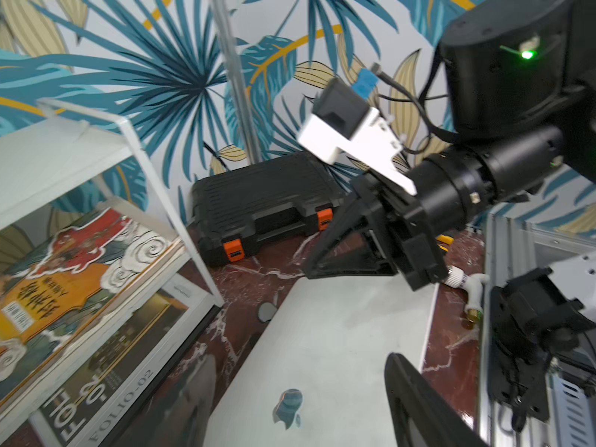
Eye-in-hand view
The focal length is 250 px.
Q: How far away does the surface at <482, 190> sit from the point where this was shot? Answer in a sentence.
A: The camera is separated from the surface at <482, 190> by 18 cm.
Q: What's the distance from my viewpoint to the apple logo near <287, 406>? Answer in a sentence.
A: The photo places the apple logo near <287, 406> at a depth of 24 cm.
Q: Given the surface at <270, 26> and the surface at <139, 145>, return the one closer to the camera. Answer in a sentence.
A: For the surface at <270, 26> versus the surface at <139, 145>, closer to the camera is the surface at <139, 145>.
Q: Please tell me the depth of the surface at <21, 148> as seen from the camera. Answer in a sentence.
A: The distance from the camera to the surface at <21, 148> is 29 cm.
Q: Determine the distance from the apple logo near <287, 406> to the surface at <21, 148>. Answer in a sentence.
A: The distance of the apple logo near <287, 406> from the surface at <21, 148> is about 40 cm.
